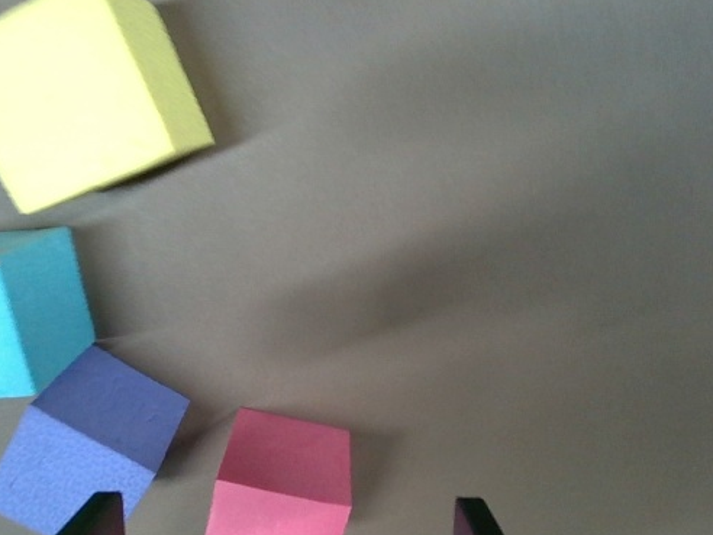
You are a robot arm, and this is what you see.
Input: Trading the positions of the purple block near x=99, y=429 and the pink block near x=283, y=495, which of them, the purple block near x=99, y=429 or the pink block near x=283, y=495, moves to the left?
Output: the pink block
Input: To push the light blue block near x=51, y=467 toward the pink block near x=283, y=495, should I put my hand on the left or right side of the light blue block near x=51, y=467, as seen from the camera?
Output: left
